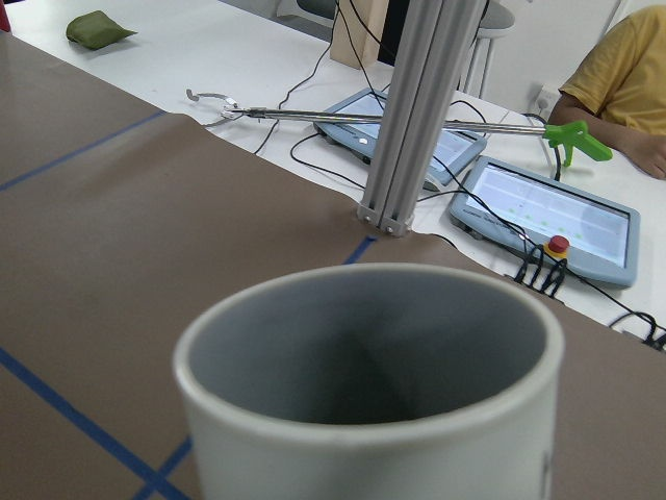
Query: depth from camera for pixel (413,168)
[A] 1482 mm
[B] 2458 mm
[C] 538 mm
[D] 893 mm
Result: [C]
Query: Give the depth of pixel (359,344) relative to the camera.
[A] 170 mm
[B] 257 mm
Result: [A]
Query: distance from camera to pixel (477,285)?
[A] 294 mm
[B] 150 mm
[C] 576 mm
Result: [B]
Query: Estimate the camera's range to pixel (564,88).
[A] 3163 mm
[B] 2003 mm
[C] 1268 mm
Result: [C]
